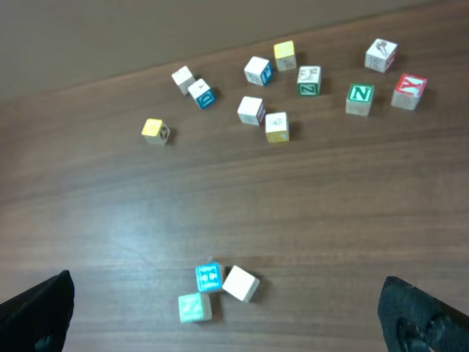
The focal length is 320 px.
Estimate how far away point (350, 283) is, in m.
0.361
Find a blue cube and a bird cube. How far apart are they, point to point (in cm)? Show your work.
Blue cube: at (211, 272), depth ≈ 38.5 cm
Bird cube: at (382, 50), depth ≈ 44.3 cm
Offset in the image plane ≈ 37.8 cm
Depth offset = 44.3 - 38.5 = 5.8 cm
Total distance = √(offset in the image plane² + depth offset²) = √(37.8² + 5.8²) = 38.2 cm
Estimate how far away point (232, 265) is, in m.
0.411
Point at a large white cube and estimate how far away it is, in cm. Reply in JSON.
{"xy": [183, 77], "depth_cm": 54.0}
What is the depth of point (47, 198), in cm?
56.0
